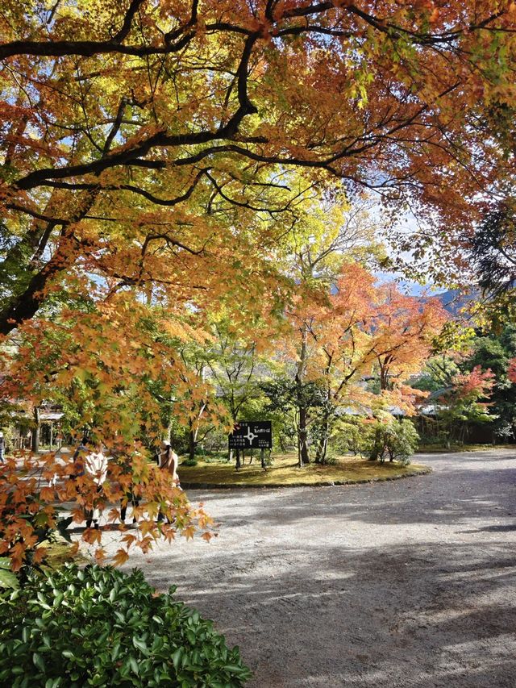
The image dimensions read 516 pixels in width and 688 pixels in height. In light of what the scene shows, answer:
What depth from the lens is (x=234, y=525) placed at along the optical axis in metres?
8.19

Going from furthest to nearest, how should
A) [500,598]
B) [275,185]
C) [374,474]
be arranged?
1. [374,474]
2. [275,185]
3. [500,598]

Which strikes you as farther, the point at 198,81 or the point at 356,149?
the point at 198,81

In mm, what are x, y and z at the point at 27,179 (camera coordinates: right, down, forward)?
(-2649, -1886, 5055)

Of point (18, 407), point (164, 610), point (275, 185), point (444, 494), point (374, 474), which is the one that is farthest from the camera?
point (374, 474)

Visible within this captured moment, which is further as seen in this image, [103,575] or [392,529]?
[392,529]

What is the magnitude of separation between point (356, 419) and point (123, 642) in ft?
43.8

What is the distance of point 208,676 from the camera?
2484 millimetres

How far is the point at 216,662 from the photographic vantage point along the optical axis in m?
2.61

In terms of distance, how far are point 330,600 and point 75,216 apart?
634 cm

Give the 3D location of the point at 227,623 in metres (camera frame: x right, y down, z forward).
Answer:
(-0.29, 2.68, 4.22)

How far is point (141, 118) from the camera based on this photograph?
305 inches

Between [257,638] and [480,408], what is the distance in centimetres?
2252

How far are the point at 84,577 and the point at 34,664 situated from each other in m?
1.21

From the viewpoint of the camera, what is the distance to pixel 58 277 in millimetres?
6570

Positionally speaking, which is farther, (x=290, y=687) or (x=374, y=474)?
(x=374, y=474)

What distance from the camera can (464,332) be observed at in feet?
24.4

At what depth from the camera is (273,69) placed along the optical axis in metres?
4.54

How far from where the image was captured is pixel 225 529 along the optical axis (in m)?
7.88

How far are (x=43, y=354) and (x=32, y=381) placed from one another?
96 cm

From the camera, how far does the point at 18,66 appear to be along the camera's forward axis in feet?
20.8

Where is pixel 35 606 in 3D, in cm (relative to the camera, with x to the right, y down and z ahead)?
(-153, 181, 303)

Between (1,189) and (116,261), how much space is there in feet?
5.75
